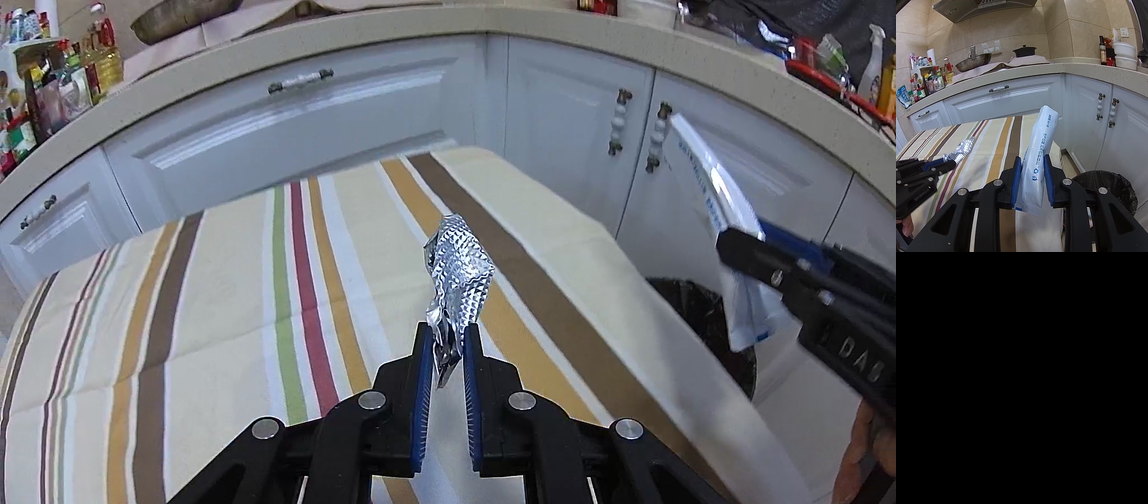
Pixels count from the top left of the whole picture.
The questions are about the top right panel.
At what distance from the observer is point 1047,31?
0.92 meters

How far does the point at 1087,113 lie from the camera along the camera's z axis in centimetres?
53.8

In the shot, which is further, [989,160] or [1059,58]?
[1059,58]

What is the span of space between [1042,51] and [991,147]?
1169mm

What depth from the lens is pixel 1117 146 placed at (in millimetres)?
349

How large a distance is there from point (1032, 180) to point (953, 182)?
0.697 ft

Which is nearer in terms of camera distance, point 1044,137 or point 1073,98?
point 1044,137

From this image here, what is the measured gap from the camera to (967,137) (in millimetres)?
379

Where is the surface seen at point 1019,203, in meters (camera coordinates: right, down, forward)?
(-0.003, 0.070, 0.091)

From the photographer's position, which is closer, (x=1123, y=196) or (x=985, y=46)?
(x=1123, y=196)

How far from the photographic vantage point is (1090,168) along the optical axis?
1.926 ft

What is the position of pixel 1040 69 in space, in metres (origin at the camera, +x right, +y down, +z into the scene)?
(0.102, -0.331, 0.628)

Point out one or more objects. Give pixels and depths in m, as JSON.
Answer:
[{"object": "dark pot", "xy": [1024, 51], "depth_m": 0.799}, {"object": "beige counter", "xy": [1030, 71], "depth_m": 0.632}, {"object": "black bag", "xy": [1113, 186], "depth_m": 0.296}, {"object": "wok", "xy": [973, 62], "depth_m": 0.723}]

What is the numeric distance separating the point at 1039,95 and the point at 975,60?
0.53 metres

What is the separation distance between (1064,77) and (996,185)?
0.76 m

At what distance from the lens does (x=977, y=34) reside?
0.89m

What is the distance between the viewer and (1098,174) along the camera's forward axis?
342 millimetres

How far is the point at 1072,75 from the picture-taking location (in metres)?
0.59
